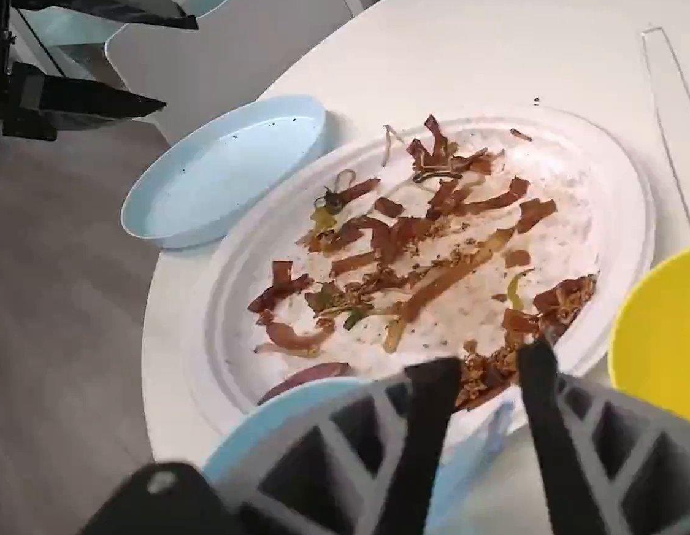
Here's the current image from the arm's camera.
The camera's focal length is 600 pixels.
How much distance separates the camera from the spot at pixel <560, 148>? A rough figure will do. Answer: 13 inches
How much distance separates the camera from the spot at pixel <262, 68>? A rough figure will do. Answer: 44 inches
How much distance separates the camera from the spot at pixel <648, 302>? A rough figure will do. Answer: 6 inches
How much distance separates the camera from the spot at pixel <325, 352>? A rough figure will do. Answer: 12 inches
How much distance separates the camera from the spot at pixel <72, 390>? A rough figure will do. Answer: 71 inches
